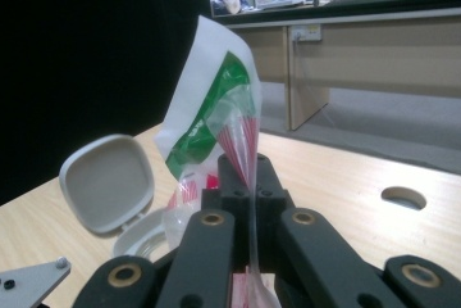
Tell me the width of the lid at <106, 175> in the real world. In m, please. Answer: 0.073 m wide.
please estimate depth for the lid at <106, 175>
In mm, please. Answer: Approximately 233 mm.
